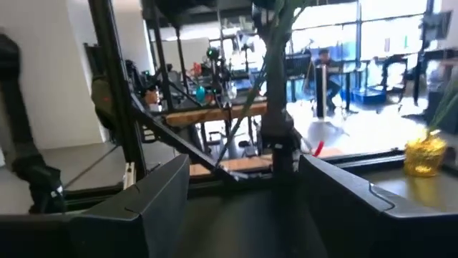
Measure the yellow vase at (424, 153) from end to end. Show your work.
Physical size ≈ 10.0 cm
Edges: (423, 176), (426, 133)
Size in pixels = √((426 - 423)² + (176 - 133)²) = 43 px
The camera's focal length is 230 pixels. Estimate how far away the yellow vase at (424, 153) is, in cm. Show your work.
Distance = focal length · physical size / size in pixels = 230 · 10.0 / 43 = 53.5 cm
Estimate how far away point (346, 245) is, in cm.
7.4
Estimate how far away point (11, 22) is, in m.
3.34
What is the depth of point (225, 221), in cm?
46.3
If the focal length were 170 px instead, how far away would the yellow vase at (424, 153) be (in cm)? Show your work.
Distance = focal length · physical size / size in pixels = 170 · 10.0 / 43 = 39.5 cm
